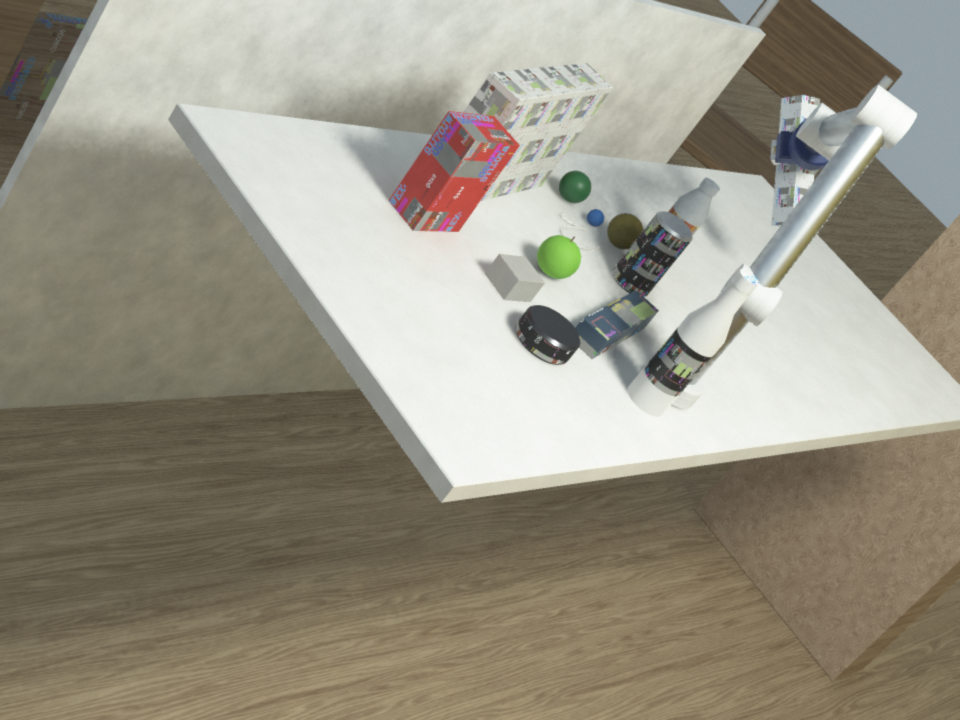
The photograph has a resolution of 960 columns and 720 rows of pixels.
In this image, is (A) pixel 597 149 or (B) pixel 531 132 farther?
(A) pixel 597 149

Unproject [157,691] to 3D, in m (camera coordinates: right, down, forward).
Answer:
(-0.483, 0.496, 2.362)

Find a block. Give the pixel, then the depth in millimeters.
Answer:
(514, 278), 2114 millimeters

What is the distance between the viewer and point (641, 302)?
227.5 cm

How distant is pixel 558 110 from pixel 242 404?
1.022 m

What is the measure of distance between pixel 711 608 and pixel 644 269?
4.197 feet

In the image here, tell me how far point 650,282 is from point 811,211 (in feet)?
1.124

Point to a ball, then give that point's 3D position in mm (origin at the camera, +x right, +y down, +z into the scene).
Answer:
[595,217], at (180, -222, 2461)

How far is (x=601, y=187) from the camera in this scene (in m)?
2.621

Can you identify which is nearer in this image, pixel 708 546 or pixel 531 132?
pixel 531 132

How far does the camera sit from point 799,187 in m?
2.522

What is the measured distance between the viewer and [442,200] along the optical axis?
6.931ft

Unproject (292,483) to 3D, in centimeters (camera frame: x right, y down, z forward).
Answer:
(-34.6, 22.8, 291.1)

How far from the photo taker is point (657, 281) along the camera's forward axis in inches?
93.19

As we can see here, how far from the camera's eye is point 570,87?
227.7 cm

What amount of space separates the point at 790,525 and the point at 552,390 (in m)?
1.642

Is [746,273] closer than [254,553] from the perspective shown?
Yes

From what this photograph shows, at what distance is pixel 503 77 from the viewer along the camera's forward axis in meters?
2.156

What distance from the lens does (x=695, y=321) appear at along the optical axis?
6.742 ft
